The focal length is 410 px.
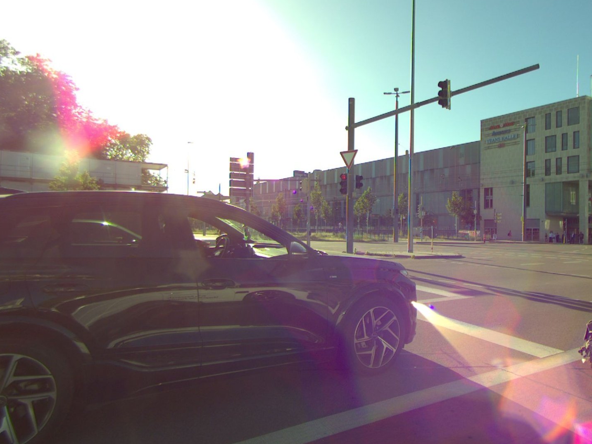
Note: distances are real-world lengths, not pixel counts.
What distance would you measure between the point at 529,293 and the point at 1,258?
872cm

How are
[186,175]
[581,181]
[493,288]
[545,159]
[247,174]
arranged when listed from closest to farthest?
[493,288] < [247,174] < [186,175] < [581,181] < [545,159]

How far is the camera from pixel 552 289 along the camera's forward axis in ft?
28.2

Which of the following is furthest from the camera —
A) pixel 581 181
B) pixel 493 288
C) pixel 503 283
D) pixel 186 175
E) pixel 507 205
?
pixel 507 205

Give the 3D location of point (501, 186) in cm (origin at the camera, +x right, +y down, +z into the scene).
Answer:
(3553, -581, 6744)

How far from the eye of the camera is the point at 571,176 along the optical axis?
2276 inches

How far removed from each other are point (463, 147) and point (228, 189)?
185 feet

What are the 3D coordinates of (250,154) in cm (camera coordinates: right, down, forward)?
(-363, -531, 3384)

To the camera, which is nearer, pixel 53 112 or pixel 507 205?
pixel 53 112

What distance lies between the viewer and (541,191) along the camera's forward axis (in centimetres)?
6161

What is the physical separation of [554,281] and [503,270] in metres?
2.15

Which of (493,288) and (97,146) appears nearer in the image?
(493,288)

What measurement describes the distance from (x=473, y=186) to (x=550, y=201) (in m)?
14.4

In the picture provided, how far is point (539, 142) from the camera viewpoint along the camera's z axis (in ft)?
203

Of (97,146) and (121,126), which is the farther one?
(121,126)

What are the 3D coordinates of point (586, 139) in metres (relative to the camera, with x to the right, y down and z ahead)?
(43.20, -11.83, 57.12)

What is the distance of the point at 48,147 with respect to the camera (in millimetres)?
52467

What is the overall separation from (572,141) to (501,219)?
626 inches

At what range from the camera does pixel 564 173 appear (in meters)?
58.6

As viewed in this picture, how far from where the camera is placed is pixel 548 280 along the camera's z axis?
9.79 metres

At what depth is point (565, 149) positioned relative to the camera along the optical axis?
58.6 meters

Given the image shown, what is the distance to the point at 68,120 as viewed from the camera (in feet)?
165

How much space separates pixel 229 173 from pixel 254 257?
30.3 metres
